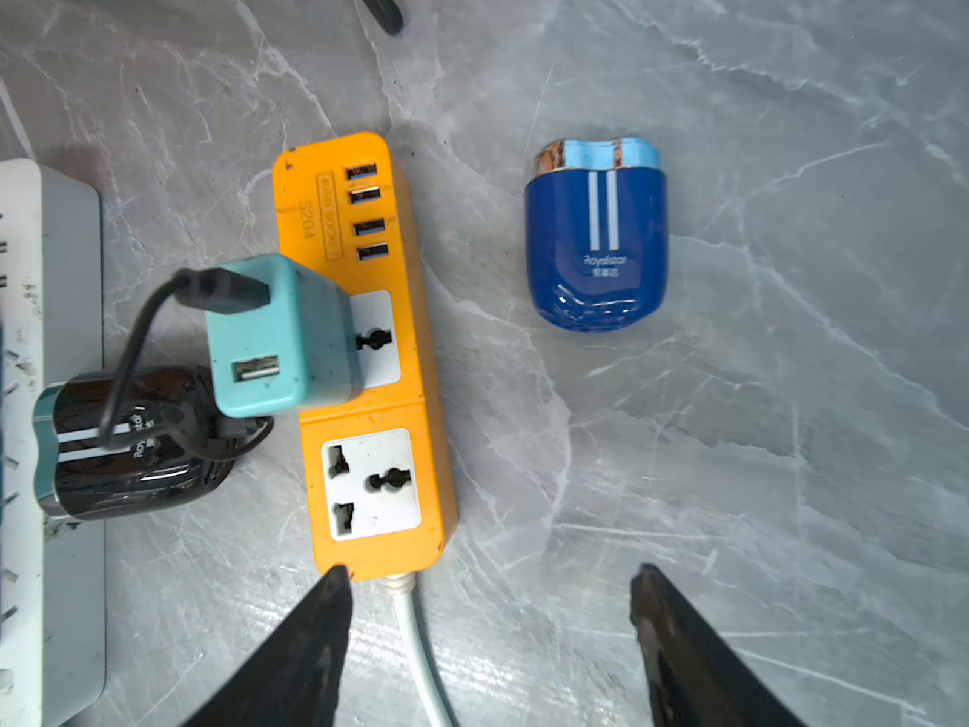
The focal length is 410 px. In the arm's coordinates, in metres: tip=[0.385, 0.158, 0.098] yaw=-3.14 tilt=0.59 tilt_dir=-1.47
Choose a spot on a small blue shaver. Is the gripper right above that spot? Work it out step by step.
Small blue shaver: at (598, 252)
Going straight down, the gripper lands at: (507, 506)
Gap right in the image ~ 0.035 m
Gap up in the image ~ 0.093 m
Image right, in the arm's axes = (cos(yaw), sin(yaw)) = (cos(-3.14), sin(-3.14)) = (-1.000, -0.002)
Image up, in the arm's axes = (-sin(yaw), cos(yaw)) = (0.002, -1.000)
Move = gap right * image right + gap up * image up = 0.035 * (-1.000, -0.002) + 0.093 * (0.002, -1.000) = (-0.035, -0.093) m
Goal = tip + move = (0.385, 0.158) + (-0.035, -0.093) = (0.350, 0.065) m
Length of the move = sqrt((-0.035)**2 + (-0.093)**2) = 0.099 m
Lined up (within 0.02 m)? 0.099 >= 0.02, so no
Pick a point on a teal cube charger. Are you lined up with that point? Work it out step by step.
Teal cube charger: at (277, 340)
Going straight down, the gripper lands at: (507, 506)
Gap right in the image ~ -0.059 m
Gap up in the image ~ 0.055 m
Image right, in the arm's axes = (cos(yaw), sin(yaw)) = (cos(-3.14), sin(-3.14)) = (-1.000, -0.002)
Image up, in the arm's axes = (-sin(yaw), cos(yaw)) = (0.002, -1.000)
Move = gap right * image right + gap up * image up = -0.059 * (-1.000, -0.002) + 0.055 * (0.002, -1.000) = (0.059, -0.055) m
Goal = tip + move = (0.385, 0.158) + (0.059, -0.055) = (0.444, 0.103) m
Length of the move = sqrt(0.059**2 + (-0.055)**2) = 0.081 m
Lined up (within 0.02 m)? 0.081 >= 0.02, so no
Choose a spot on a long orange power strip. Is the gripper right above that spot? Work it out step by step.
Long orange power strip: at (364, 415)
Going straight down, the gripper lands at: (507, 506)
Gap right in the image ~ -0.053 m
Gap up in the image ~ 0.036 m
Image right, in the arm's axes = (cos(yaw), sin(yaw)) = (cos(-3.14), sin(-3.14)) = (-1.000, -0.002)
Image up, in the arm's axes = (-sin(yaw), cos(yaw)) = (0.002, -1.000)
Move = gap right * image right + gap up * image up = -0.053 * (-1.000, -0.002) + 0.036 * (0.002, -1.000) = (0.053, -0.036) m
Goal = tip + move = (0.385, 0.158) + (0.053, -0.036) = (0.438, 0.122) m
Length of the move = sqrt(0.053**2 + (-0.036)**2) = 0.064 m
Lined up (within 0.02 m)? 0.064 >= 0.02, so no
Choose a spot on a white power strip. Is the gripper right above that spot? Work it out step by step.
White power strip: at (25, 303)
Going straight down, the gripper lands at: (507, 506)
Gap right in the image ~ -0.203 m
Gap up in the image ~ 0.078 m
Image right, in the arm's axes = (cos(yaw), sin(yaw)) = (cos(-3.14), sin(-3.14)) = (-1.000, -0.002)
Image up, in the arm's axes = (-sin(yaw), cos(yaw)) = (0.002, -1.000)
Move = gap right * image right + gap up * image up = -0.203 * (-1.000, -0.002) + 0.078 * (0.002, -1.000) = (0.203, -0.078) m
Goal = tip + move = (0.385, 0.158) + (0.203, -0.078) = (0.588, 0.080) m
Length of the move = sqrt(0.203**2 + (-0.078)**2) = 0.217 m
Lined up (within 0.02 m)? 0.217 >= 0.02, so no
